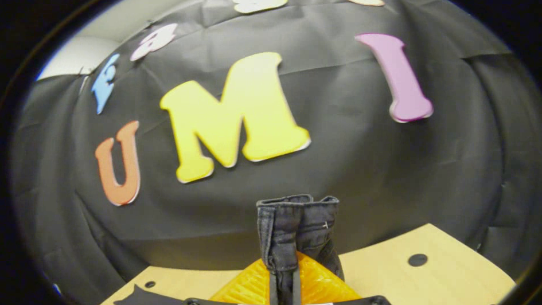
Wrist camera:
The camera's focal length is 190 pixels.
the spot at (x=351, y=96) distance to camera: 39.9 cm
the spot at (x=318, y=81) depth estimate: 41.7 cm
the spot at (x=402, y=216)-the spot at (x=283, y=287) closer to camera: The spot at (x=283, y=287)
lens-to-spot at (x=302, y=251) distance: 12.0 cm
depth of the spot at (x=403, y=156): 38.6 cm
